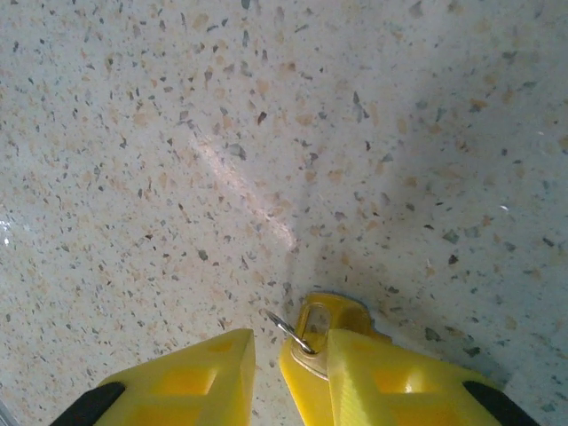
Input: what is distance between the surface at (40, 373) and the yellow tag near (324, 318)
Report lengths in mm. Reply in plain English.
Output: Straight-line distance, the surface at (40, 373) to the yellow tag near (324, 318): 166 millimetres.
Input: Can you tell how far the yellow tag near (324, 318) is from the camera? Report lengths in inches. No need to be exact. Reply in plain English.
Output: From the viewpoint of this photo, the yellow tag near (324, 318) is 4 inches away.
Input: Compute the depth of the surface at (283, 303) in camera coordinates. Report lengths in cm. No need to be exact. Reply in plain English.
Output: In this image, the depth of the surface at (283, 303) is roughly 10 centimetres.
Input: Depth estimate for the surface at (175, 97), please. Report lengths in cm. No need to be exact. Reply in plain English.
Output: Relative to the camera, the surface at (175, 97) sits at a depth of 10 centimetres.
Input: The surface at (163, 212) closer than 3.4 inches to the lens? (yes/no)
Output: No.
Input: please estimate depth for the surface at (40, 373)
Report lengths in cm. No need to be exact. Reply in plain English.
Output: The z-distance from the camera to the surface at (40, 373) is 18 centimetres.
